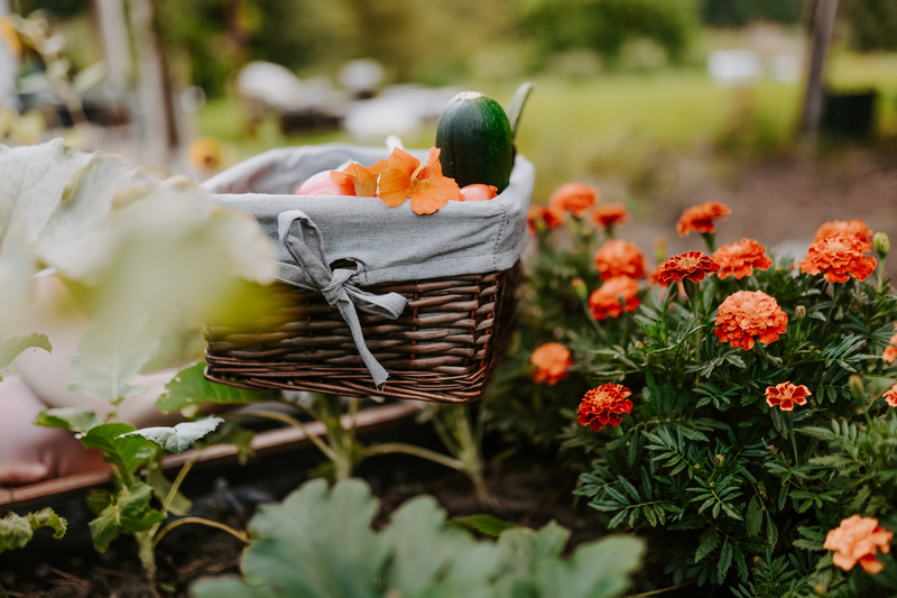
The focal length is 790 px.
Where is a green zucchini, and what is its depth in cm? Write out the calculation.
Pixel: (475, 141)
Edges: (462, 92), (499, 192)
Size in pixels = √((499 - 462)² + (192 - 92)²) = 107 px
Real size ≈ 9.9 cm
Depth = focal length × real size / size in pixels = 790 × 9.9 / 107 = 73.1 cm
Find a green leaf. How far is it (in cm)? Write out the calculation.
Pixel: (204, 392)
Edges: (165, 389), (275, 394)
Size in pixels = √((275 - 165)² + (394 - 389)²) = 110 px
Real size ≈ 11.1 cm
Depth = focal length × real size / size in pixels = 790 × 11.1 / 110 = 79.7 cm
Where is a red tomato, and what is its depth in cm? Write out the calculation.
Pixel: (324, 186)
Edges: (299, 185), (354, 187)
Size in pixels = √((354 - 299)² + (187 - 185)²) = 55 px
Real size ≈ 5.1 cm
Depth = focal length × real size / size in pixels = 790 × 5.1 / 55 = 73.3 cm
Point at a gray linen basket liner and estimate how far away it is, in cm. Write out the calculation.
Pixel: (370, 229)
Edges: (204, 186), (520, 251)
Size in pixels = √((520 - 204)² + (251 - 186)²) = 323 px
Real size ≈ 27.5 cm
Depth = focal length × real size / size in pixels = 790 × 27.5 / 323 = 67.3 cm
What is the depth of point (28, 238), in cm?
54.5
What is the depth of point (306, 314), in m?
0.71
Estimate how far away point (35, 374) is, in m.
0.87
